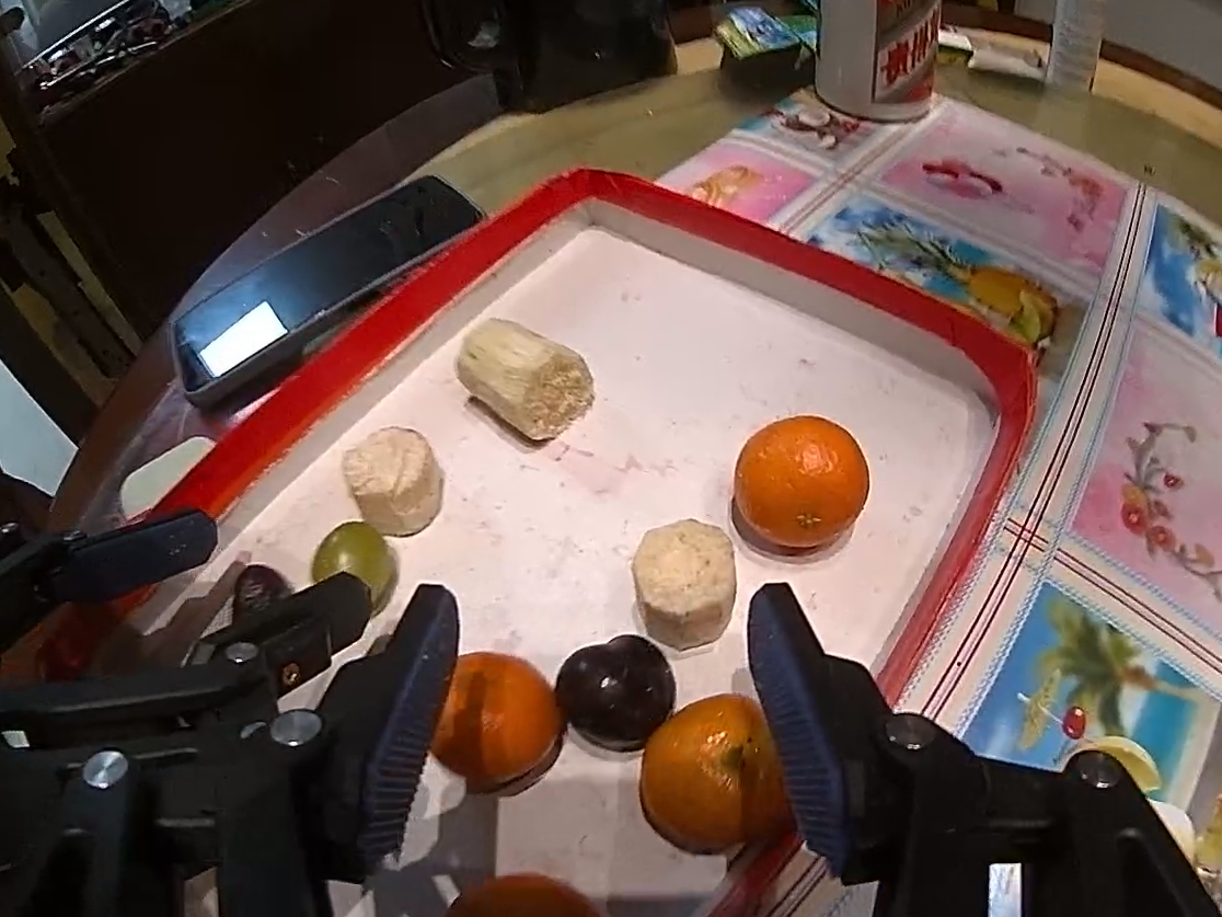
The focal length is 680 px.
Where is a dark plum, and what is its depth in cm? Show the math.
Position in the image: (615, 691)
Edges: (564, 716), (674, 674)
Span in pixels = √((674 − 564)² + (716 − 674)²) = 118 px
Physical span ≈ 2.7 cm
Depth = focal length × physical span / span in pixels = 680 × 2.7 / 118 = 15.6 cm
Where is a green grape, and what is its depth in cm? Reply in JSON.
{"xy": [353, 554], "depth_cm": 18.1}
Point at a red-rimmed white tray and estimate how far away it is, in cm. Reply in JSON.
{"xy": [991, 478], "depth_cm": 17.4}
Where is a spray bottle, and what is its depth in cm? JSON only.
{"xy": [1079, 7], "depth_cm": 35.1}
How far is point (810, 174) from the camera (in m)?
0.313
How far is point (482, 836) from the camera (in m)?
0.147
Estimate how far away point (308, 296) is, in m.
0.287
